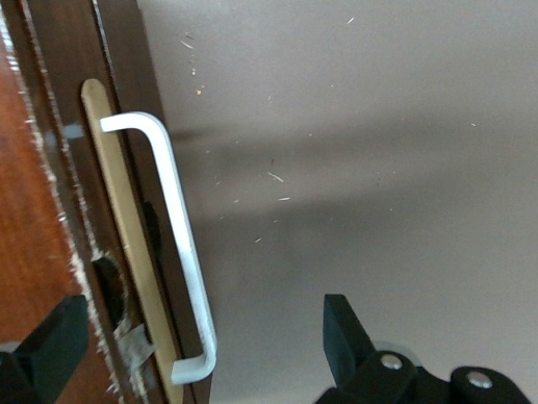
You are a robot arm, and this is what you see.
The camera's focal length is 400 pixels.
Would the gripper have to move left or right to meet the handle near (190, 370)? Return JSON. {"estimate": "left"}
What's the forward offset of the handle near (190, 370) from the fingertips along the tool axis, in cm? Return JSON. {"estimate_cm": 6.4}
